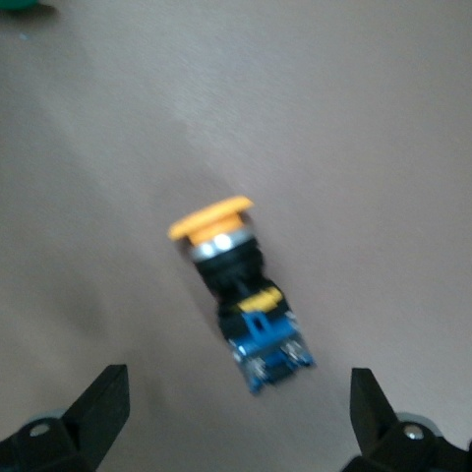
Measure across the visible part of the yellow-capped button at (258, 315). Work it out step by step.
True size ≈ 7.9 cm
Edges: (204, 207), (288, 375)
Apparent size = √((288 - 204)² + (375 - 207)²) = 188 px
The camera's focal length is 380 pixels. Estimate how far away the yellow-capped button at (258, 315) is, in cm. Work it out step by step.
Depth = focal length · true size / apparent size = 380 · 7.9 / 188 = 16.0 cm
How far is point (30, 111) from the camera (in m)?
0.172
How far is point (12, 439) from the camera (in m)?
0.103
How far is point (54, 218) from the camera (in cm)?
17.4
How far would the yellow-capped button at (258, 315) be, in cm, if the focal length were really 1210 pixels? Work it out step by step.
Depth = focal length · true size / apparent size = 1210 · 7.9 / 188 = 50.8 cm
